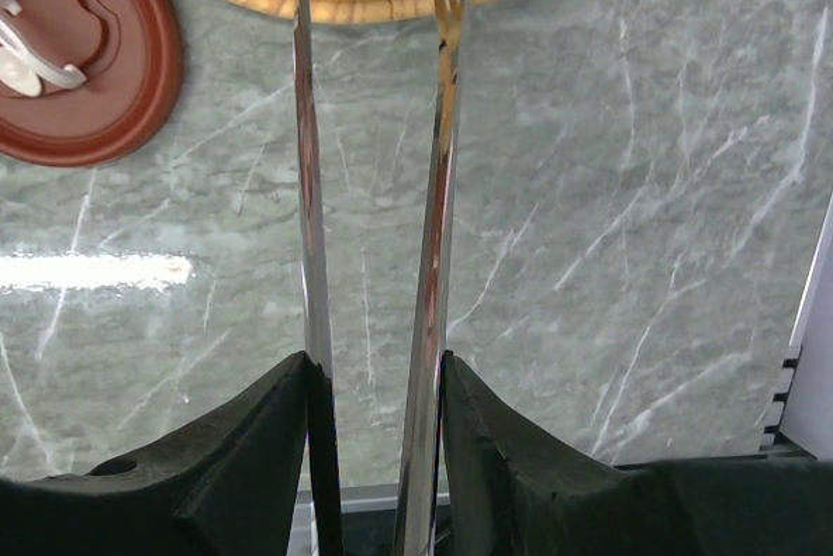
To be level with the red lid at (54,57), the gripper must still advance 16.3cm.
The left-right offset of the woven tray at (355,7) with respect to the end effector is 1.4cm to the left.
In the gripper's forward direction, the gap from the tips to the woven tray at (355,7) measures 19.1cm.
